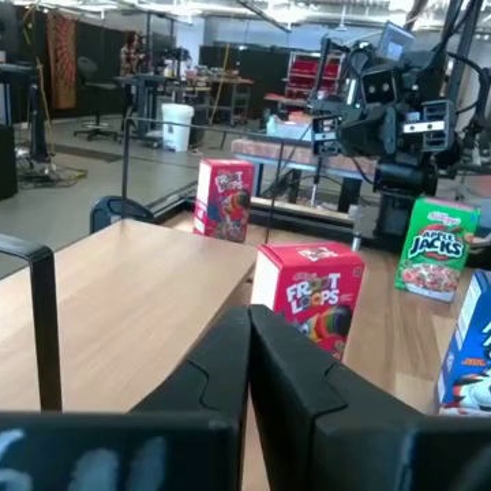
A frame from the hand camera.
Between the red box at pixel (307, 273) and the green box at pixel (443, 222), the one closer to the camera is the red box.
The estimated length of the green box at pixel (443, 222) is 125 millimeters.
